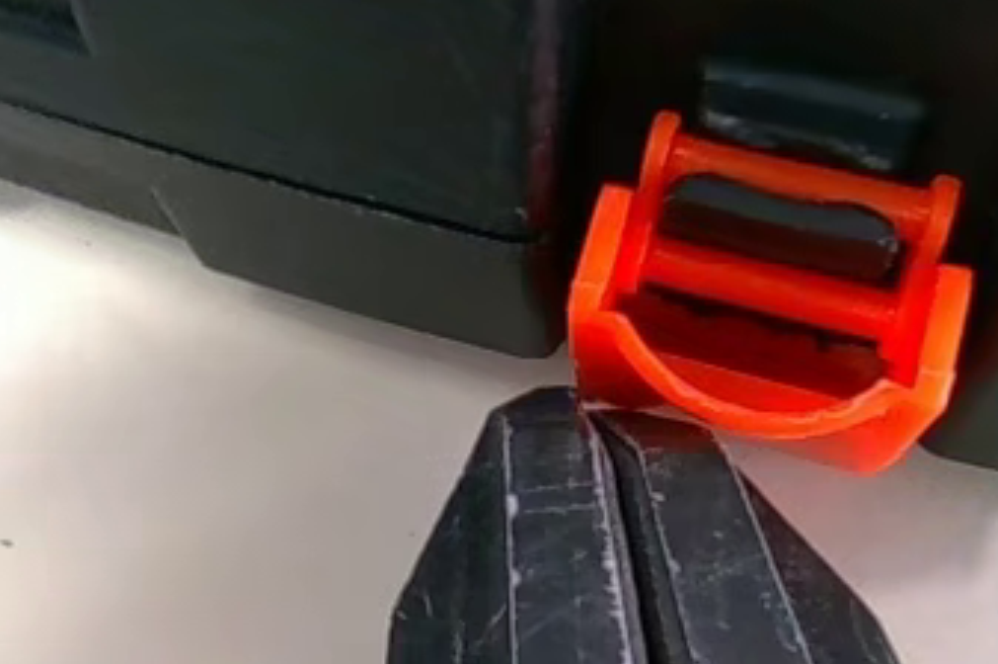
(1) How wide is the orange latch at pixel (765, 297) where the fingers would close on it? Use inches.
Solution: Probably around 1.1 in.
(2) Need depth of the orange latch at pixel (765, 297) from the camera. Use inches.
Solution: 3.6 in.
